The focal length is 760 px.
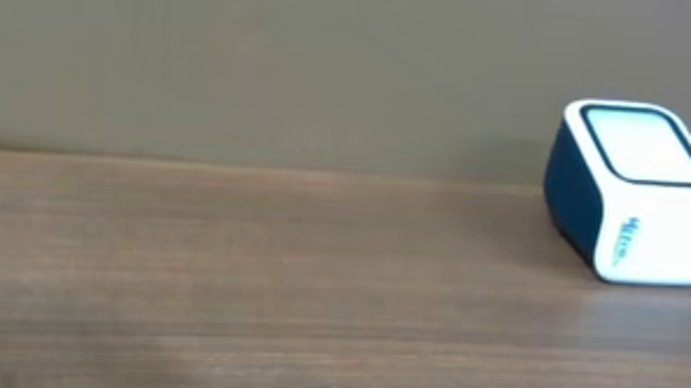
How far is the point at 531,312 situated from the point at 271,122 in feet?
0.834

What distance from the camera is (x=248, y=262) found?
490 mm

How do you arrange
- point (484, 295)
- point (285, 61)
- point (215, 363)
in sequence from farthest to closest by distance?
point (285, 61)
point (484, 295)
point (215, 363)

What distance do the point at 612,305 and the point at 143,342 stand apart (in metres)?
0.298

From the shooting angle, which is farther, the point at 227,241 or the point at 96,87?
the point at 96,87

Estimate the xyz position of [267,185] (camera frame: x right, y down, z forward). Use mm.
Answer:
(-63, -6, 596)

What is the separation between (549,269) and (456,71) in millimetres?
177

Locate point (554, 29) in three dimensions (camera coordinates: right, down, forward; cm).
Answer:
(15.4, -12.3, 62.1)

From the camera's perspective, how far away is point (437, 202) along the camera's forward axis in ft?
2.009

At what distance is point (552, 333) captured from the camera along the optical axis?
0.471 metres

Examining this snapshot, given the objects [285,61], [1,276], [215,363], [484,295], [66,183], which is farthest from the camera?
[285,61]

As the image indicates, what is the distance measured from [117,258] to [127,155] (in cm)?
16.5

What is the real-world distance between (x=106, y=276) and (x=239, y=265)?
0.086m

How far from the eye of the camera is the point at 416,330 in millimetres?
450

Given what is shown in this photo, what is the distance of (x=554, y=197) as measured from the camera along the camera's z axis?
23.45 inches

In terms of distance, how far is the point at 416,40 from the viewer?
60.9cm

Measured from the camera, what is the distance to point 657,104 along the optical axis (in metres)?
0.660

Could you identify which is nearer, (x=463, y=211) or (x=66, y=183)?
(x=66, y=183)

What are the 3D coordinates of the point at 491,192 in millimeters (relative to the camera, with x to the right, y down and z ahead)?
(114, 1, 645)

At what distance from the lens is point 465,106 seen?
63.7 cm

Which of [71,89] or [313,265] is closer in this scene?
[313,265]

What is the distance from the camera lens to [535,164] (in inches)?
26.31

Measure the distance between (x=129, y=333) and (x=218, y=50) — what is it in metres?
0.266
